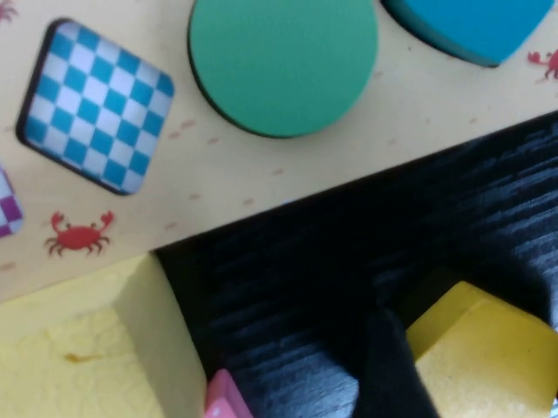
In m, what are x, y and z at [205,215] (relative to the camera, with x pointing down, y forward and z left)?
(0.000, 0.106, 0.015)

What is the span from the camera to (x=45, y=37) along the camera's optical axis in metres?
0.10

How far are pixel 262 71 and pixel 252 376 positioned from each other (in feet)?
0.22

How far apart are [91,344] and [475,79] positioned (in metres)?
0.08

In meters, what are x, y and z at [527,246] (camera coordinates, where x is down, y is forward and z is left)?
(0.007, 0.119, -0.055)

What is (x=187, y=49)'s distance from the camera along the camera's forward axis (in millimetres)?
99

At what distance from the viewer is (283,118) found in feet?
0.32

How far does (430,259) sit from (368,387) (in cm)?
4.7

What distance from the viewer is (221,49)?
93 mm

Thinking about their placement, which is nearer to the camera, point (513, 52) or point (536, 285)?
point (513, 52)

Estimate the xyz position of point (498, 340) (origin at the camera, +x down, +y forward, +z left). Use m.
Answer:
(0.026, 0.109, -0.044)

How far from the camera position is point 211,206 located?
0.347 ft

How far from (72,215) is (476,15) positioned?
0.275ft

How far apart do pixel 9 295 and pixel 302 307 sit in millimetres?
60

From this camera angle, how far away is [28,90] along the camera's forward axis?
10.0 centimetres

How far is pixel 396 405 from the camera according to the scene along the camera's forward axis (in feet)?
0.24

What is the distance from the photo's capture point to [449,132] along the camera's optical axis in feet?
0.35

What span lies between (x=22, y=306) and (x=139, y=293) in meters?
0.02

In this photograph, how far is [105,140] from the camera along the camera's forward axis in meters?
0.10
